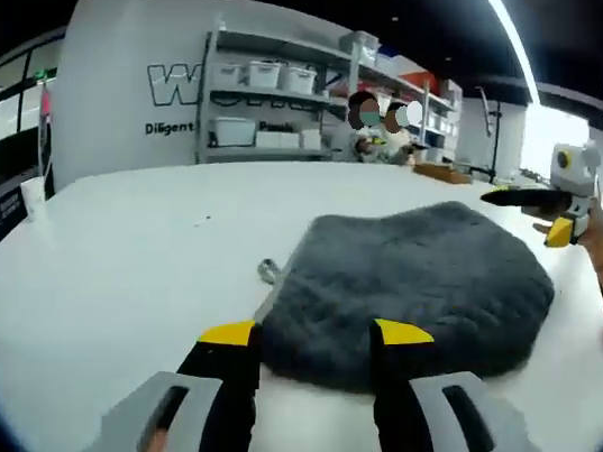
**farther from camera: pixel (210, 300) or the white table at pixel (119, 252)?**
It would be the white table at pixel (119, 252).

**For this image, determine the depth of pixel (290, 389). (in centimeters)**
Roughly 12.1cm.

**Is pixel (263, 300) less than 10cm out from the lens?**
No

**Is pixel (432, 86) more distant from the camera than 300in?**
No

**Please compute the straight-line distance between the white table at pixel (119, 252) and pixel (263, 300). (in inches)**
roughly 7.9in

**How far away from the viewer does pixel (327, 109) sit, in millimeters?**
The camera is 2803mm from pixel (327, 109).

